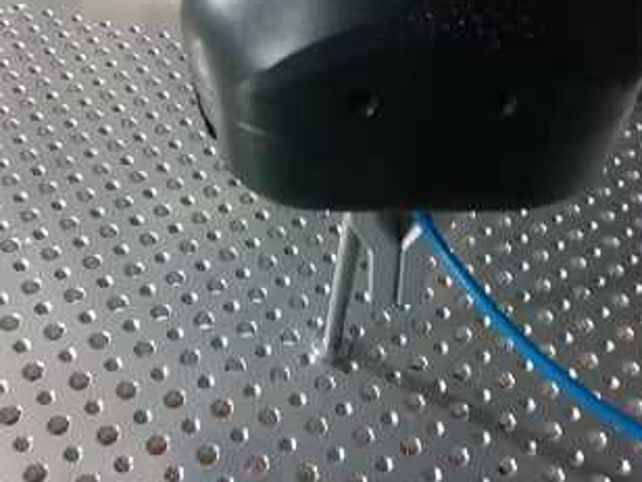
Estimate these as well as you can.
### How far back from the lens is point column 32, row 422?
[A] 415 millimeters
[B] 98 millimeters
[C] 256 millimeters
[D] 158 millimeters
C

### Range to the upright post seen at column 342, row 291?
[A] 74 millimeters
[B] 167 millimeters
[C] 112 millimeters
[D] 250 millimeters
D

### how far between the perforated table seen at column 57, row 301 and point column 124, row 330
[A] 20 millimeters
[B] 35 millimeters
B

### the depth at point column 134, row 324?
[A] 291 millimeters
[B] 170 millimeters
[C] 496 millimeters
A

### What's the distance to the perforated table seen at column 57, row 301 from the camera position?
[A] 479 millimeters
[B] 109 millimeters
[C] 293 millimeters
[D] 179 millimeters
C

